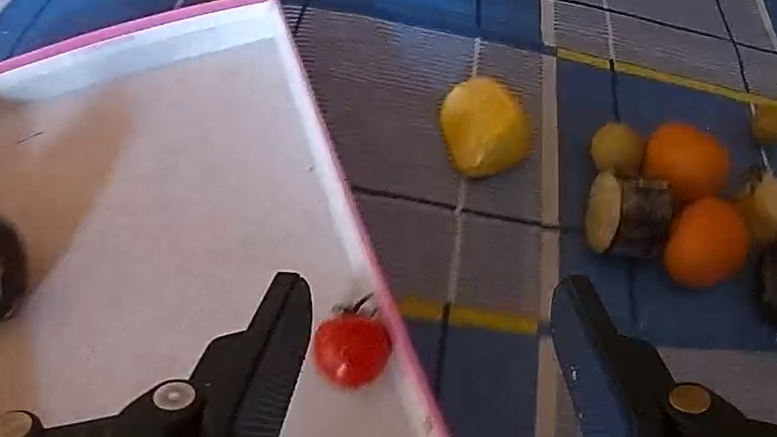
Thinking about the actual objects, which is larger, the yellow fruit @ (485,128) or the tomato @ (353,349)? the yellow fruit
In the wrist camera image, does the tomato @ (353,349) need to be moved right or left to be at the yellow fruit @ (485,128)? right
To get to the yellow fruit @ (485,128), does the tomato @ (353,349) need to travel up or down in the frame? up
